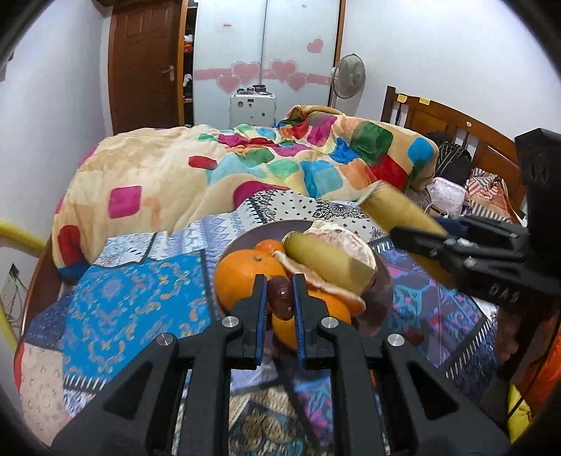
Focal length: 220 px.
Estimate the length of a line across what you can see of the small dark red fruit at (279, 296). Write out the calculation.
True size: about 2.6 cm
Edges: (279, 275), (281, 320)
Apparent size = sqrt((281 - 279)^2 + (320 - 275)^2) = 45 px
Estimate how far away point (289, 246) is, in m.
0.244
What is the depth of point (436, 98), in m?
0.963
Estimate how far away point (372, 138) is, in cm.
64.2
